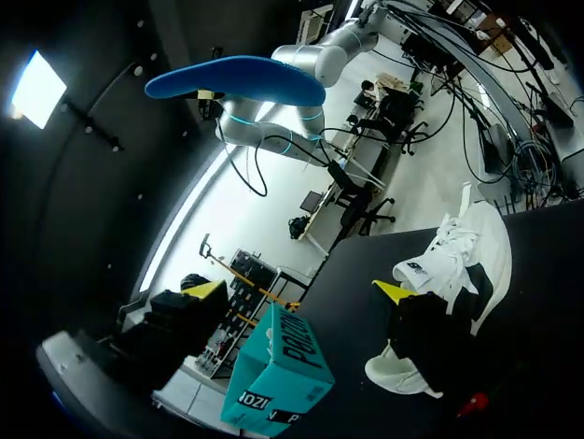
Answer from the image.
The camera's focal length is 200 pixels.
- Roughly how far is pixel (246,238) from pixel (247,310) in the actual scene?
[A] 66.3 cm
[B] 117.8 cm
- [B] 117.8 cm
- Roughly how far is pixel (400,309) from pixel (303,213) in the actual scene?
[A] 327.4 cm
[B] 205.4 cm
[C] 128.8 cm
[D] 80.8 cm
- [A] 327.4 cm
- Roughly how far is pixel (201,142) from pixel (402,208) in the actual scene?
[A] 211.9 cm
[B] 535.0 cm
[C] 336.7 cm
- [C] 336.7 cm
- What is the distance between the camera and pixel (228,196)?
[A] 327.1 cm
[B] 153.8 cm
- [A] 327.1 cm
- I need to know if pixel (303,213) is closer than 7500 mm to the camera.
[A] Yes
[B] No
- [A] Yes
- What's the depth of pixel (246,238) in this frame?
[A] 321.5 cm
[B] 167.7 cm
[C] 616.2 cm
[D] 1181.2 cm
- [A] 321.5 cm
